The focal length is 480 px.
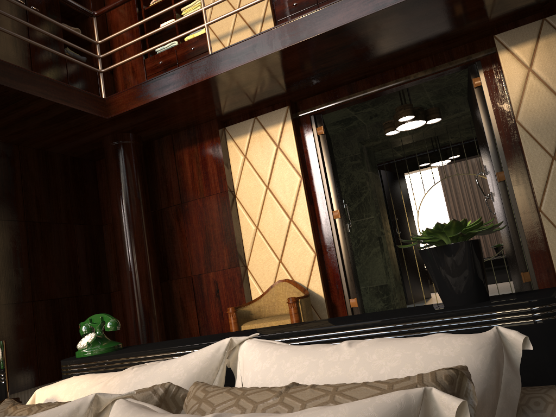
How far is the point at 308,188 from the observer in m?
3.73

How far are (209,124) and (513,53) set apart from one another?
7.46 feet

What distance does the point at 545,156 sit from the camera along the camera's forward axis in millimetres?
2980

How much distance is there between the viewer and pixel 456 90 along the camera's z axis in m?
4.55

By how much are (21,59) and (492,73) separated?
349 cm

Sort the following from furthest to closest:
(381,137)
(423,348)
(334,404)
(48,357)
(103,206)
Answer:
(381,137), (103,206), (48,357), (423,348), (334,404)

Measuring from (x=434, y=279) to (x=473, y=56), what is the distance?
2.63 meters

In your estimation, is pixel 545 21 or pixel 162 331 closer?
pixel 545 21

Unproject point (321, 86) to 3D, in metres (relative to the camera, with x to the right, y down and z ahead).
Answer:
(0.33, -0.93, 3.66)

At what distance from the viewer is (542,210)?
9.73 ft

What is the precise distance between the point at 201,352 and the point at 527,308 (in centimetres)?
72

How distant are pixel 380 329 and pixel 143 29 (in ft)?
15.3

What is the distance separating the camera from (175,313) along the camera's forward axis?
396 centimetres

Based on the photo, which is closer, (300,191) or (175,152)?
(300,191)

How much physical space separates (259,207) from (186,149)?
82 cm

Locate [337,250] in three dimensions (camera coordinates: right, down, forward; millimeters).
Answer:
(453, 320, 3665)

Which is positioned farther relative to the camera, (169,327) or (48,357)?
(169,327)

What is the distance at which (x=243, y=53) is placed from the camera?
3.10m

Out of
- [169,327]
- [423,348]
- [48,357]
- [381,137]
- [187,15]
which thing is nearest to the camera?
[423,348]

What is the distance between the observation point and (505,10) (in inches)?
117

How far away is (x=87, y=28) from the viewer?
4.62 metres

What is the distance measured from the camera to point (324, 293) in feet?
11.6

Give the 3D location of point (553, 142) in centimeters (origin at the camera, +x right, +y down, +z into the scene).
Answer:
(170, -41, 296)
